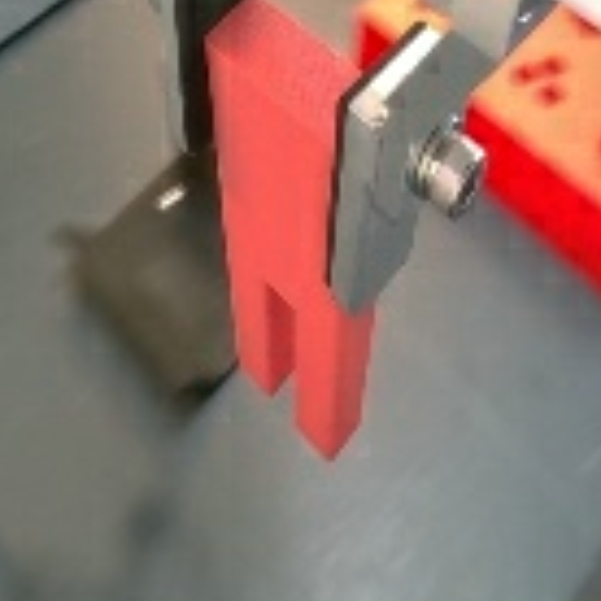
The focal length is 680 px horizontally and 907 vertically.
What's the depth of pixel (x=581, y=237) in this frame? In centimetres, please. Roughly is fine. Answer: The camera is 45 centimetres from pixel (x=581, y=237).
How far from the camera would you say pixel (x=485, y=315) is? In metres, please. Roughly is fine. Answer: Close to 0.45 metres.
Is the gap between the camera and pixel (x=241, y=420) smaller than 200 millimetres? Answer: No
